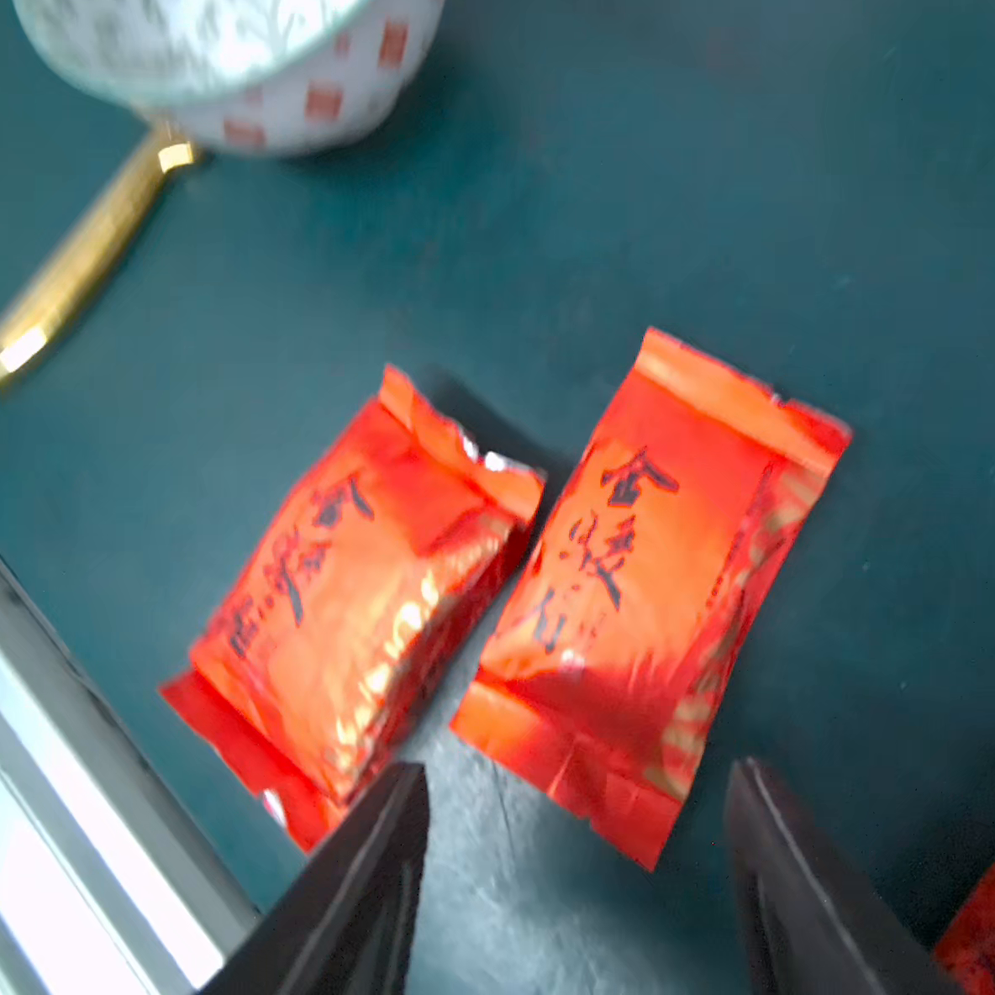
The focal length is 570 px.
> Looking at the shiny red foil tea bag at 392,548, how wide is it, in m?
0.054 m.
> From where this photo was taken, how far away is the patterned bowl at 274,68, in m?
0.132 m.
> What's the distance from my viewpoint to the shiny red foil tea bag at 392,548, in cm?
13.4 cm.
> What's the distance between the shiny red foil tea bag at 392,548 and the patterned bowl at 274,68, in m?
0.108 m.
